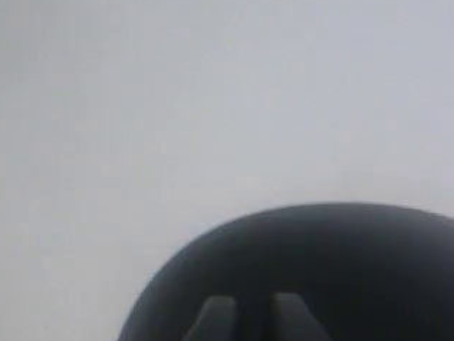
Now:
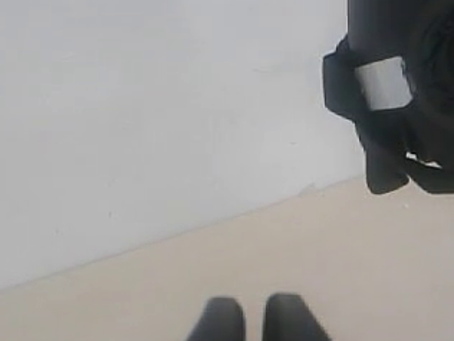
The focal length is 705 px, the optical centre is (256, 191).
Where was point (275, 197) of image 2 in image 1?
out of view
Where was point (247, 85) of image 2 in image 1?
[9, 260]
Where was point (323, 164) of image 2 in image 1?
out of view
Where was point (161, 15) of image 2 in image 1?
out of view
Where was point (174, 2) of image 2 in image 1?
out of view
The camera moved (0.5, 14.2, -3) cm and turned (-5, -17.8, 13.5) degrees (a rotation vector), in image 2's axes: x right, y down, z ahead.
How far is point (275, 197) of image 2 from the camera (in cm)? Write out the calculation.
Same point in image 1: out of view, so can't triangulate
Depth ≈ 81.1 cm
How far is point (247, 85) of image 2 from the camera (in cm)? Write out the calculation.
Same point in image 1: (9, 260)
Lens distortion: small
With the camera's turn undone = (9, 260) rotated by (5, 17.8, -13.5) degrees = (251, 224)
Shift in y = 224 - 85 = 139 px
Pixels from centre = 224 - 191 = 33 px
Depth = (focal length * move down - pixels from centre * move ahead) / shift = (705 * 14.2 - 33 * (-3)) / 139 = (10011 - (-99)) / 139 = 10110 / 139 = 72.7 cm
